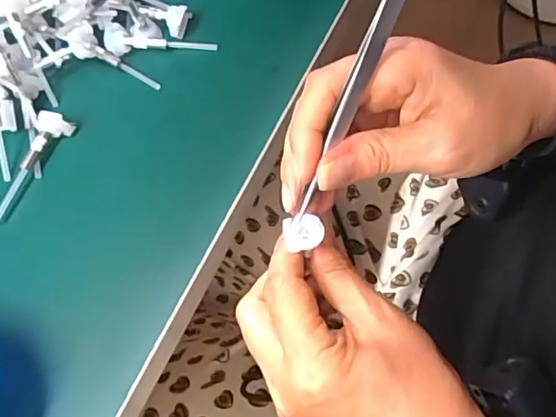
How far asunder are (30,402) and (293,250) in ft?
0.49

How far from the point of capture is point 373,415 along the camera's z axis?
230 millimetres

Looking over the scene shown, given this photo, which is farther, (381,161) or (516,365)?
(516,365)

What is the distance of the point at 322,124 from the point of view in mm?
233

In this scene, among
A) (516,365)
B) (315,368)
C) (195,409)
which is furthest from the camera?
(195,409)

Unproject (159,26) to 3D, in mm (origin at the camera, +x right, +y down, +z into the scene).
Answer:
(-74, -115, 351)

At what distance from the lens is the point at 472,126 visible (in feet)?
0.78

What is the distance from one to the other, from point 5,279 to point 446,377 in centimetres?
23.2

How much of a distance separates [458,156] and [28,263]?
0.764 ft

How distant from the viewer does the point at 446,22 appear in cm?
125.4

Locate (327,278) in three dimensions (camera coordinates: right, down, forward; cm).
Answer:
(2.4, 3.4, 26.8)

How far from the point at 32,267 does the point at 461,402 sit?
230mm

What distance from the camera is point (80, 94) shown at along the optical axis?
0.34 meters

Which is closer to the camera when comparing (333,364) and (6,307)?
(333,364)

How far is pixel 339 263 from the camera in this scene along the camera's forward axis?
10.66 inches

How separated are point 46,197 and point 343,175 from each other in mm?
185

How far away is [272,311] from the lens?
0.25m

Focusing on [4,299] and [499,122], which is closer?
[499,122]

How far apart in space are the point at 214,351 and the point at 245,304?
29.5 cm

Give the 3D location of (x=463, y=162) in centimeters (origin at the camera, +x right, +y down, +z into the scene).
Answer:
(8.3, -2.1, 24.1)

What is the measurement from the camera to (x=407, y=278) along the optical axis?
0.46 metres

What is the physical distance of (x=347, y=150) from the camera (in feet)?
0.79

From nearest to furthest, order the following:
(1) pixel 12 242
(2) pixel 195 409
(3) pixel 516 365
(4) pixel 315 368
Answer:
(4) pixel 315 368 < (3) pixel 516 365 < (1) pixel 12 242 < (2) pixel 195 409
